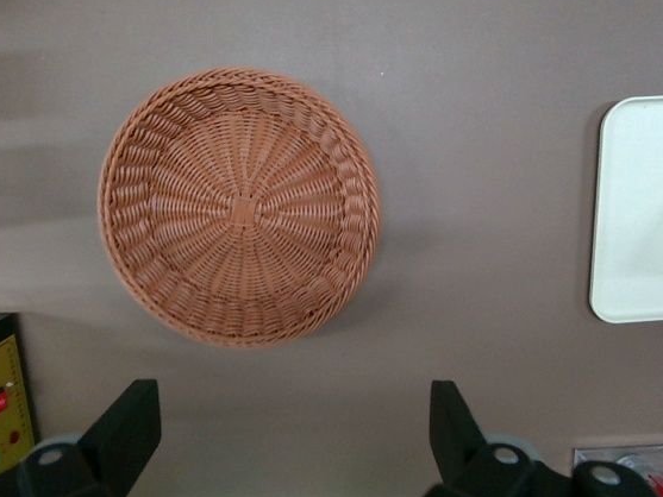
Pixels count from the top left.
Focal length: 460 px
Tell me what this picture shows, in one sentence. A round woven basket and part of a white tray sit on a grey surface, with dark gripper fingers at the bottom edge.
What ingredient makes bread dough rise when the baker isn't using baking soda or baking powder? Yeast
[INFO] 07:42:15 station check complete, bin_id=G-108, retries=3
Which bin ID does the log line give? G-108
How far into the scene is the weave near (237, 205), counting from the camera (m)? 0.516 metres
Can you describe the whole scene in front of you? I'm looking down at a plain grey surface with a round, reddish-brown woven basket and part of a white rounded-corner tray at the right edge. Two dark gripper fingers reach in from the bottom. A yellow and black object with red details is partly visible at the lower left, and something clear with a bit of red is at the lower right.
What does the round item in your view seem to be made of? It looks like woven wicker or a similar material.
